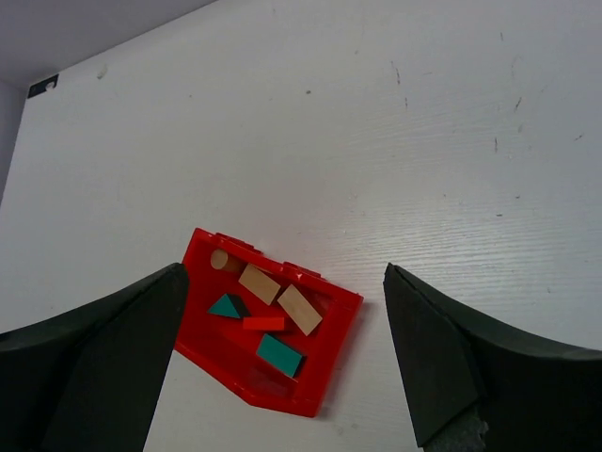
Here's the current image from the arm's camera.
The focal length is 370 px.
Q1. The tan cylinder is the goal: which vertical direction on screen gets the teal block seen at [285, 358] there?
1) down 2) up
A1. 2

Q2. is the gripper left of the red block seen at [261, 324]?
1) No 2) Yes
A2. 1

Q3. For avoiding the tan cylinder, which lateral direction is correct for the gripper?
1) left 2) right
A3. 2

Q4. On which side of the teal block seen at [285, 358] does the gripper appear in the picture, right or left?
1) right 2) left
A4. 1

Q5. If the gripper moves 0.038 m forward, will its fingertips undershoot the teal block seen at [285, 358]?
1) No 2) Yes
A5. 2

